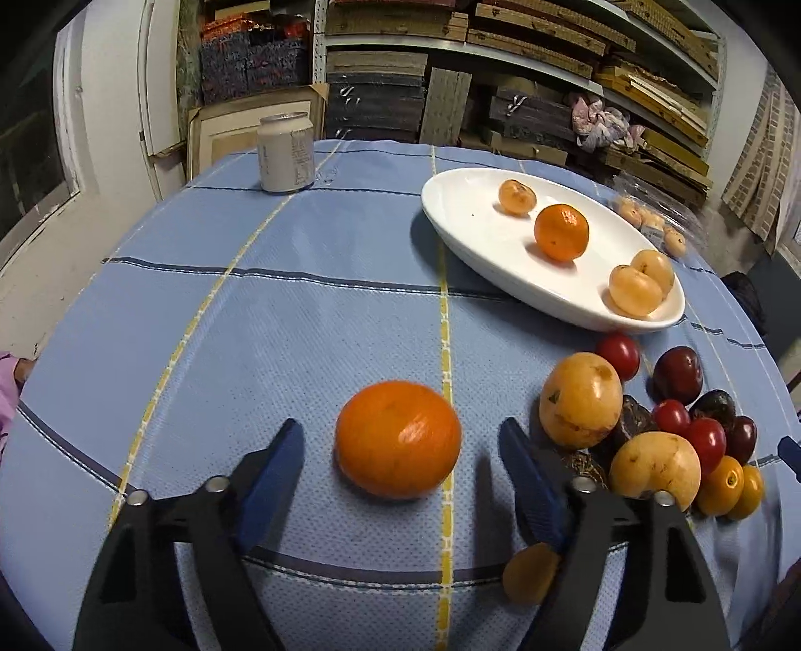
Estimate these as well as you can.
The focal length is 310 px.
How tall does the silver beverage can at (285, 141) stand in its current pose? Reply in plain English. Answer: It stands 8.2 cm high.
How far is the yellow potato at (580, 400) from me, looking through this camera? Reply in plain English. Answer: Somewhere near 10.9 cm.
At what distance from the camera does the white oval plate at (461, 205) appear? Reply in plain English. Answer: Close to 27.2 cm.
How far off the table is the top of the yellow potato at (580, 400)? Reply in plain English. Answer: Its top is 4.4 cm up.
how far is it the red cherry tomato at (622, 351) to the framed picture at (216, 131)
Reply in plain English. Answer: Best guess: 148.2 cm.
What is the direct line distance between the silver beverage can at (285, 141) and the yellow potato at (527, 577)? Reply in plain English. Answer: approx 37.6 cm
